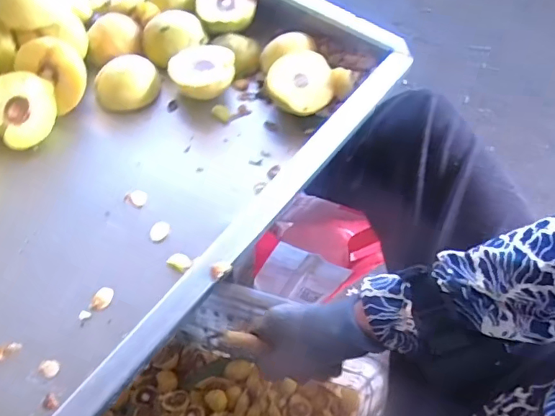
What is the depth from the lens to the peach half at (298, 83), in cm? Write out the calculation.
Edge pixels: (263, 85), (332, 84)
Real size parallel to the image plane ≈ 6.8 cm
Size in pixels = √((332 - 263)² + (85 - 84)²) = 69 px
Focal length ≈ 480 px
Distance = focal length · real size / size in pixels = 480 · 6.8 / 69 = 47.3 cm
